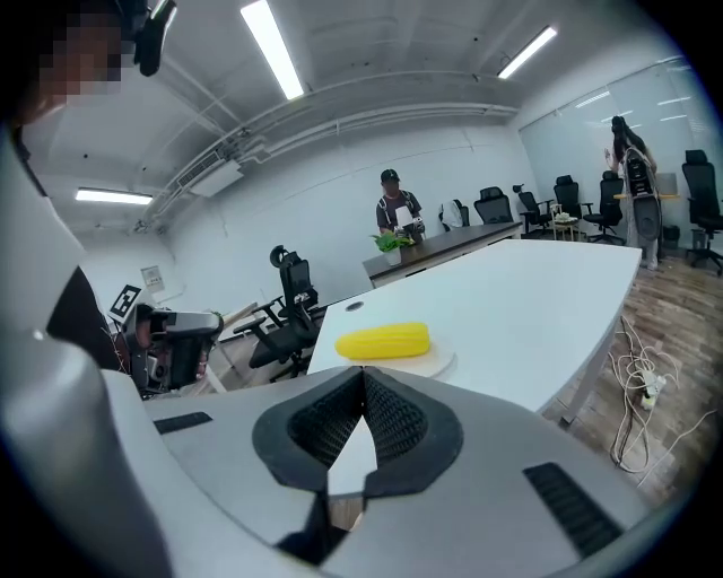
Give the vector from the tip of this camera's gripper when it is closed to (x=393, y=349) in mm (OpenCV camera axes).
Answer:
(56, 54, 154)

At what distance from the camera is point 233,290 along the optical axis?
3.030 meters

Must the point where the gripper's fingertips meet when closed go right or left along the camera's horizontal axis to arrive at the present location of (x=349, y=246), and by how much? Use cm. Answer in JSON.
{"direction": "left", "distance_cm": 22.5}

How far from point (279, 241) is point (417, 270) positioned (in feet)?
8.893

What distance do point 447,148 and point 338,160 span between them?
2.079 metres

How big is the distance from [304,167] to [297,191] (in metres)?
0.460

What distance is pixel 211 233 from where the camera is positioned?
281.3 centimetres

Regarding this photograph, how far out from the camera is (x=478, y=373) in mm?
187

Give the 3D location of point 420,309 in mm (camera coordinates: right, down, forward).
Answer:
(143, 68, 408)

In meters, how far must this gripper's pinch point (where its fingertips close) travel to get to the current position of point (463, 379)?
0.178

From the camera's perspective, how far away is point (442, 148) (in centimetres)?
255.5

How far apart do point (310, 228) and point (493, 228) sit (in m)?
2.657

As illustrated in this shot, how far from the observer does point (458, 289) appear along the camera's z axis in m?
0.432

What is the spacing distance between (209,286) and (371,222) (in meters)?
3.675

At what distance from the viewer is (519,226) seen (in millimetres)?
977

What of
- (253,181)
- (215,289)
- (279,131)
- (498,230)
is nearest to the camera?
(498,230)

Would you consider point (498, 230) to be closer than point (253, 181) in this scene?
Yes

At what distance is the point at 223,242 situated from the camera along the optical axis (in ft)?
9.367

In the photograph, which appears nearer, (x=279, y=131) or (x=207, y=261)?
(x=279, y=131)

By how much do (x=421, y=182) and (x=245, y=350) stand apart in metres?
4.220

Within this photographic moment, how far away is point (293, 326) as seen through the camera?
121.0 cm

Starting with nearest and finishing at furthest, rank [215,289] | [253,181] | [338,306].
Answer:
1. [338,306]
2. [253,181]
3. [215,289]

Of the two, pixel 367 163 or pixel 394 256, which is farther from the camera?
pixel 367 163

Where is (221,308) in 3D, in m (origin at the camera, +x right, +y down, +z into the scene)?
(-3.081, 0.573, 3.099)

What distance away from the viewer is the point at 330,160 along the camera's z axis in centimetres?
262.9

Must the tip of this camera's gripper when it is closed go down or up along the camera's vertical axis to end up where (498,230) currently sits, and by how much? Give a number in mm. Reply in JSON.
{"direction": "up", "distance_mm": 414}

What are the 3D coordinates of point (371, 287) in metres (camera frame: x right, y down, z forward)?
(0.144, 0.083, 3.038)
